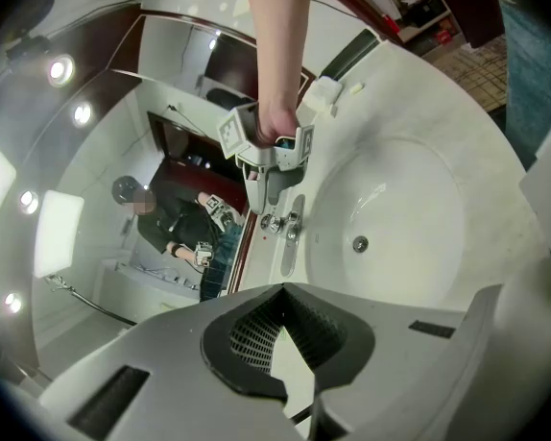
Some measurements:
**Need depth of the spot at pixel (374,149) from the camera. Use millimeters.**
299

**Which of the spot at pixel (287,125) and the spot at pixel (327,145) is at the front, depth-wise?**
spot at pixel (287,125)

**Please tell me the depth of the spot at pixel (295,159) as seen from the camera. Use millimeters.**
202

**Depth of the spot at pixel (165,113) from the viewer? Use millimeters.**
849

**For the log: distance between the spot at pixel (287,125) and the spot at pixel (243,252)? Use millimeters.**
381

